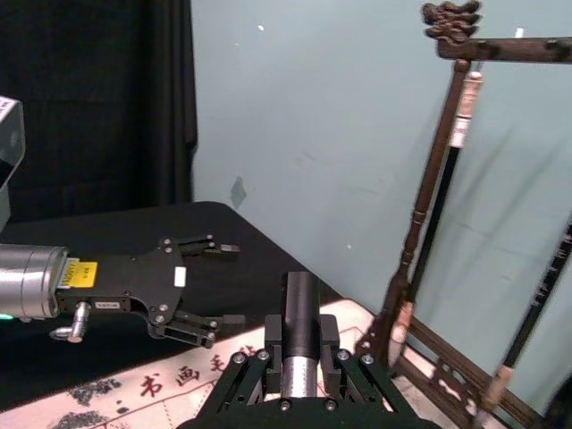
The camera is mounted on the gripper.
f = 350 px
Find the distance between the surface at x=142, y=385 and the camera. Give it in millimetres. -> approx. 348 mm
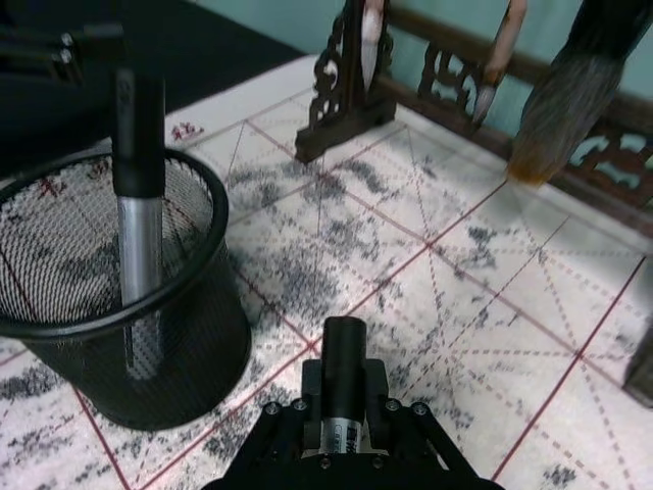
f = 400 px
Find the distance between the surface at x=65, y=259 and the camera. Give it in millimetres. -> approx. 216 mm
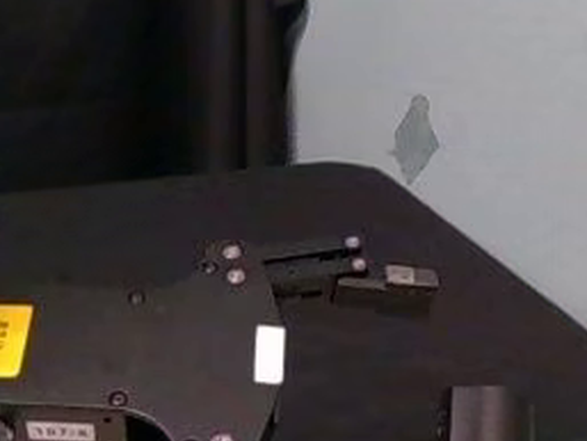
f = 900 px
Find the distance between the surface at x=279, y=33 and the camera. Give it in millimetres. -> approx. 908 mm
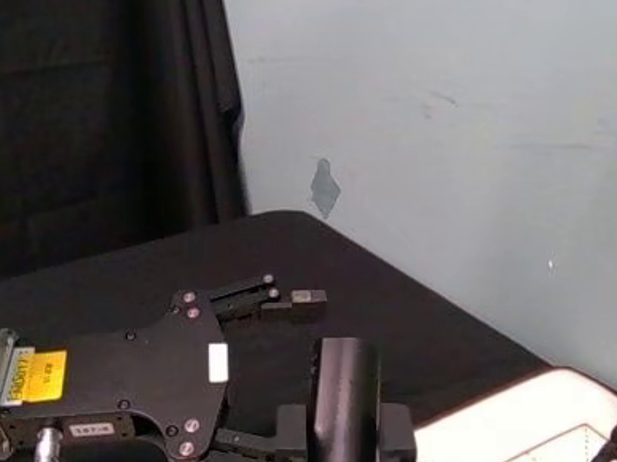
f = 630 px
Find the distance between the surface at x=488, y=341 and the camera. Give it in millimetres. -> approx. 498 mm
